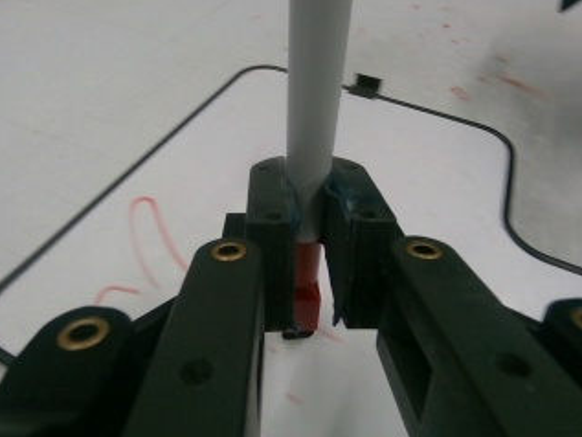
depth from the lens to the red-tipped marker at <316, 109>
8.9 centimeters
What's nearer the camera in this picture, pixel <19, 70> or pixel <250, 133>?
pixel <250, 133>
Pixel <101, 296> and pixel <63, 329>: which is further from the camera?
pixel <101, 296>
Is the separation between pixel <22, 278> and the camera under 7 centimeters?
no
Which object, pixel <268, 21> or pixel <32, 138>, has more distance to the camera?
pixel <268, 21>
